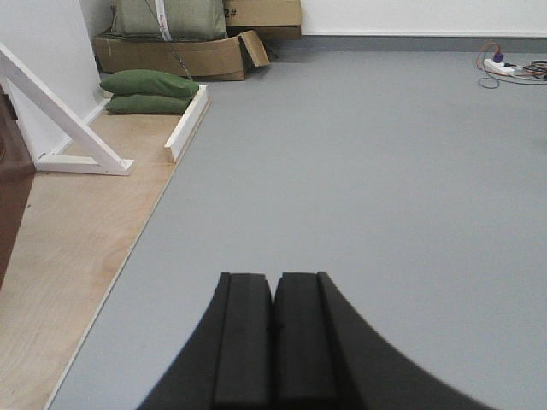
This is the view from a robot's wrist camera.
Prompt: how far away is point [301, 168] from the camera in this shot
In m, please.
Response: About 1.808m.

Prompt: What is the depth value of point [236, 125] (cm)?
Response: 212.7cm or so.

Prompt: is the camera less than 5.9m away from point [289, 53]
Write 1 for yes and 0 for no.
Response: 1

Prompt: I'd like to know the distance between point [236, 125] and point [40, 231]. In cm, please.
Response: Just about 101.2cm.

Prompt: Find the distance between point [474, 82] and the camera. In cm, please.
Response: 249.3cm from the camera.

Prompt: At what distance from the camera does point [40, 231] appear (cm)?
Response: I'd say 149.0cm.

